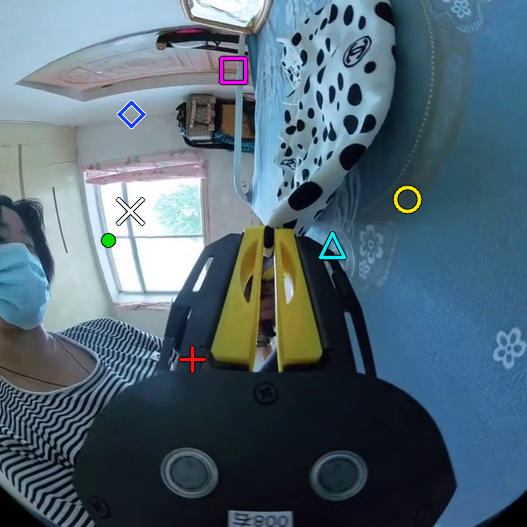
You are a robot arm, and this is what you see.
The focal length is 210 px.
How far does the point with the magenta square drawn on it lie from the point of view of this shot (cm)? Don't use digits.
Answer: One hundred forty-nine centimetres.
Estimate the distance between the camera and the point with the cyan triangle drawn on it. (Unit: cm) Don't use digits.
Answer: Thirty centimetres.
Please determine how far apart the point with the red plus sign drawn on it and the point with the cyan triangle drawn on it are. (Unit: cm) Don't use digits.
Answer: Twenty-seven centimetres.
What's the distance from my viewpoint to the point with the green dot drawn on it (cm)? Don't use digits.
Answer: Three hundred eighty centimetres.
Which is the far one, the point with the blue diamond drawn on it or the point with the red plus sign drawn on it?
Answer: The point with the blue diamond drawn on it.
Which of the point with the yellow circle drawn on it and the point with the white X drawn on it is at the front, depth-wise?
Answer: The point with the yellow circle drawn on it.
